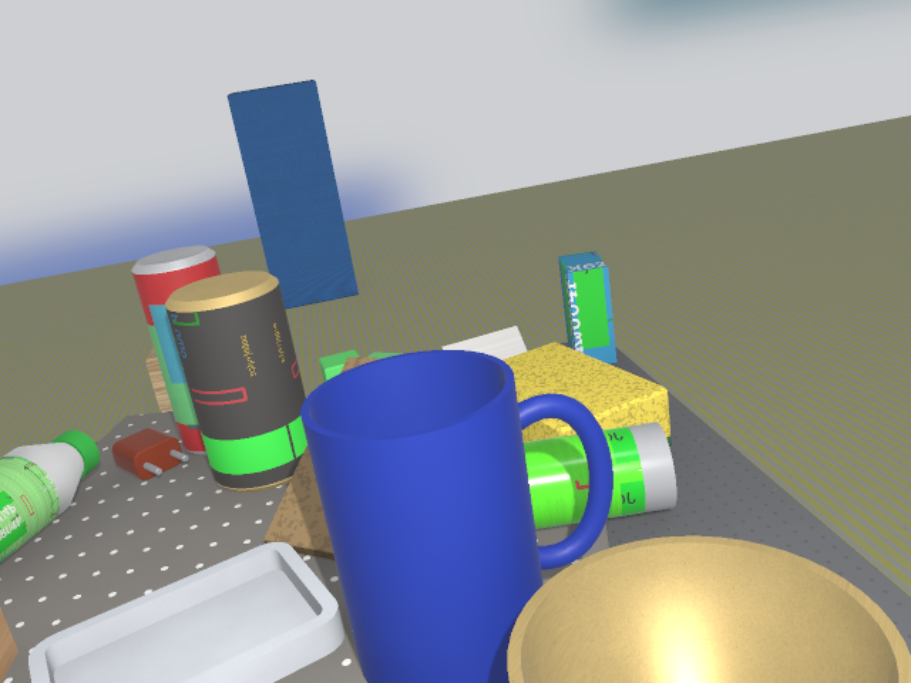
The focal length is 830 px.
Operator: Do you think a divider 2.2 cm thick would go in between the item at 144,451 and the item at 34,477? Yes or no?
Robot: no
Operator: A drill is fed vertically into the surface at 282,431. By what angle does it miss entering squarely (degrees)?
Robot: 90°
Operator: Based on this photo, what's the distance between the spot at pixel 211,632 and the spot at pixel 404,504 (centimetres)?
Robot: 15.1 cm
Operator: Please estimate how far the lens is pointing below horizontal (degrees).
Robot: 19°
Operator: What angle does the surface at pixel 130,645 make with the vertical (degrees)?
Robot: 90°
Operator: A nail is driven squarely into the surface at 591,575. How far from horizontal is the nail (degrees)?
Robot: 9°
